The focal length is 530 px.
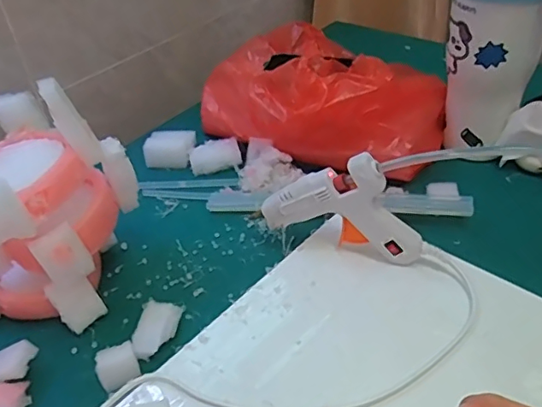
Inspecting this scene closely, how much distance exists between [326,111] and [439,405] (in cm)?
29.1

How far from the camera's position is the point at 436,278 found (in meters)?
0.470

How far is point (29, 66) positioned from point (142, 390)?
472 millimetres

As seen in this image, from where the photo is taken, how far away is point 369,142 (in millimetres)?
572

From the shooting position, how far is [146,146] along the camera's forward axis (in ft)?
2.100

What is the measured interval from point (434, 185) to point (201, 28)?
1.619 ft

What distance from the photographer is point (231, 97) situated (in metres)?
0.618

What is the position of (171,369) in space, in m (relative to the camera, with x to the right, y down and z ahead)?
(-0.078, 0.130, 0.417)

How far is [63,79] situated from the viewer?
728 mm

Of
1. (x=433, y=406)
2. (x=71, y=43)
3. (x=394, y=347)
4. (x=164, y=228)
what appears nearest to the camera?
(x=433, y=406)

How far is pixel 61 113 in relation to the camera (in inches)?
16.04

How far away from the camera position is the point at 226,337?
0.439m

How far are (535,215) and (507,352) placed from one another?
18.1 centimetres

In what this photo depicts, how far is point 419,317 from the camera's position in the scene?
0.446 metres

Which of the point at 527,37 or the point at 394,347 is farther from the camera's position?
the point at 527,37

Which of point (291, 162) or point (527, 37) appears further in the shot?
point (291, 162)

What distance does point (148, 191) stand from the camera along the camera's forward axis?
61.1 cm

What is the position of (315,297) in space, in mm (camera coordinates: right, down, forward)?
(39, 82, 463)

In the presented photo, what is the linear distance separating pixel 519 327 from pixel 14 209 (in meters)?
0.397

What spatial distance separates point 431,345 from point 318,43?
0.408 m

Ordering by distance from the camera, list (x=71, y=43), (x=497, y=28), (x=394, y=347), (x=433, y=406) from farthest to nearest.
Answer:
(x=71, y=43), (x=497, y=28), (x=394, y=347), (x=433, y=406)

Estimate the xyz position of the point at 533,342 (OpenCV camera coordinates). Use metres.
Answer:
(0.205, 0.108, 0.417)
